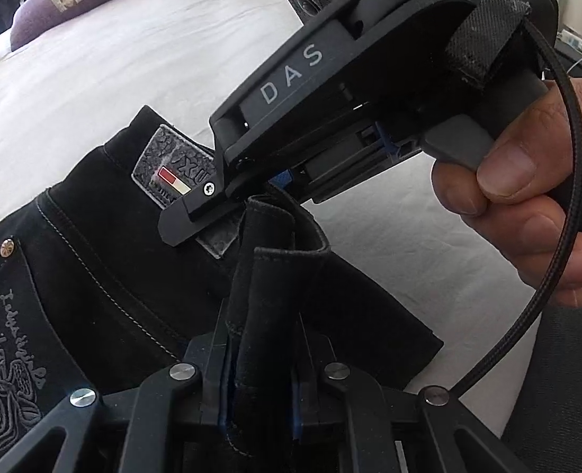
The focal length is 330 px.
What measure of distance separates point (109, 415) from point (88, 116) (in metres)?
0.44

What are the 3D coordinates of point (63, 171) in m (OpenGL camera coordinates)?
(-0.256, 0.073, -0.298)

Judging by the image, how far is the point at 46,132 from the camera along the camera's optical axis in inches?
13.61

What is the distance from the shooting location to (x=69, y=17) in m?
0.69

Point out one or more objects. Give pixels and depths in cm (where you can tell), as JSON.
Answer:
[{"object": "leg", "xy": [268, 284]}, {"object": "white bedsheet", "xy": [67, 94], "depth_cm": 41.2}]

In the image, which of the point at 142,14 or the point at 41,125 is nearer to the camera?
the point at 41,125

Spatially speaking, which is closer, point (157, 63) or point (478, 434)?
point (478, 434)

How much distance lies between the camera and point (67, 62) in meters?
0.49

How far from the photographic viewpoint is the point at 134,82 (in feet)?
1.39

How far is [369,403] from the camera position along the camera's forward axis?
0.221 ft

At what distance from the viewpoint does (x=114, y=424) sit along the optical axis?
57mm

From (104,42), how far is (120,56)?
0.458ft

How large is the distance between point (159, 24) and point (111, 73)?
0.845 ft

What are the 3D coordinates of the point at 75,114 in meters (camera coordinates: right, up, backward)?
(-0.308, 0.177, -0.372)

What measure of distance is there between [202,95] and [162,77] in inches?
3.98

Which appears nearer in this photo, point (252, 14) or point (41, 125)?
point (41, 125)

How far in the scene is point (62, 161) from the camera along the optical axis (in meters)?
0.31

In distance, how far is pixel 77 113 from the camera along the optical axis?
374 millimetres
